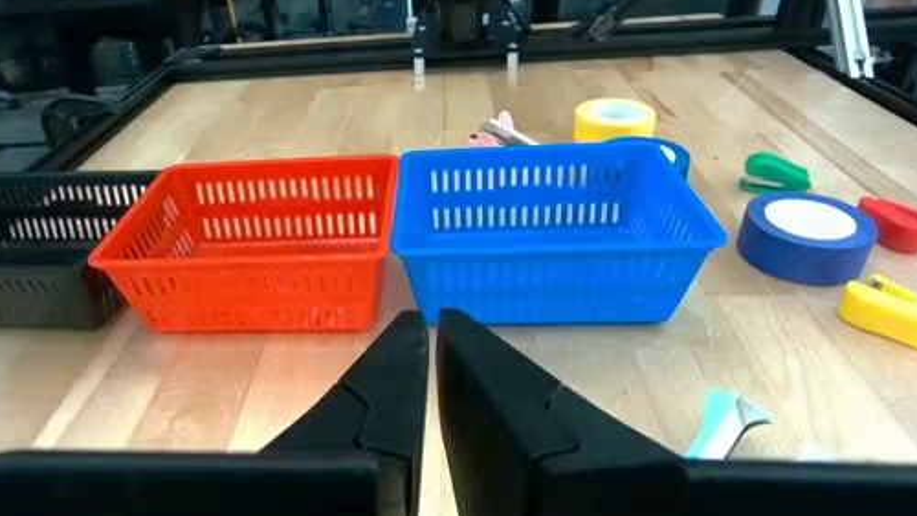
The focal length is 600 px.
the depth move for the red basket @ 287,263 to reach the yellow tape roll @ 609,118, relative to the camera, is farther
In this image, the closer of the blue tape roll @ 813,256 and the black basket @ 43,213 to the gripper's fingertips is the blue tape roll.
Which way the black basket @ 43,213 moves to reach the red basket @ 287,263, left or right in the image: right.
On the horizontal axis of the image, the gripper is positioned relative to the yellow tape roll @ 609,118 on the left.
